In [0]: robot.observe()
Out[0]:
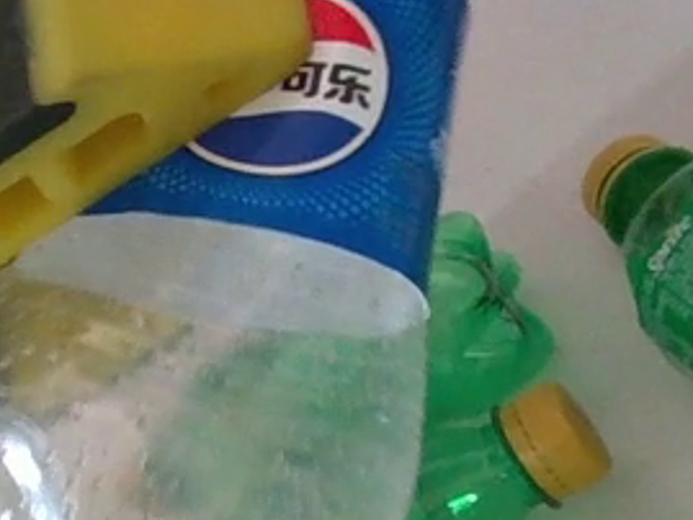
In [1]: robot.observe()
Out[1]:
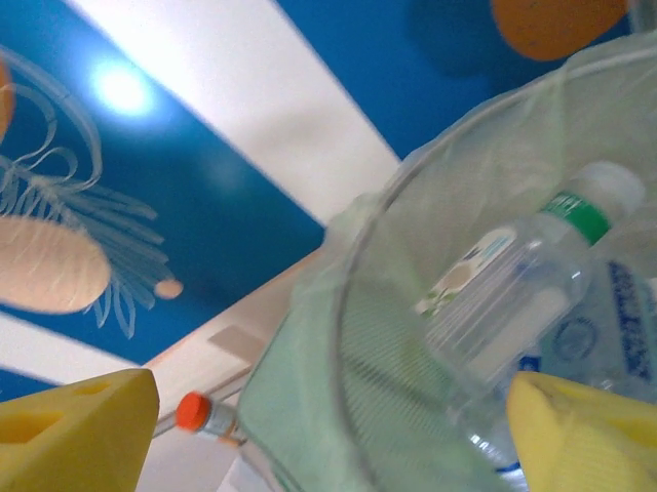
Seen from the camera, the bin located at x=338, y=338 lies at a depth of 0.223 meters.
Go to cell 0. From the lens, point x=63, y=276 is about 0.115 meters away.
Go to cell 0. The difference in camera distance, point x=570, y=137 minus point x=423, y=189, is 0.257 meters.
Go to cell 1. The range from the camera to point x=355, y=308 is 0.240 meters.
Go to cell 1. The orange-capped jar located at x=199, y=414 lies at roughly 0.552 meters from the camera.
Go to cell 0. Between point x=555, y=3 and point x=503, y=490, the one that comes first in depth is point x=503, y=490.
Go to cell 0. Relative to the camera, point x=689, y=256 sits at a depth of 0.261 meters.
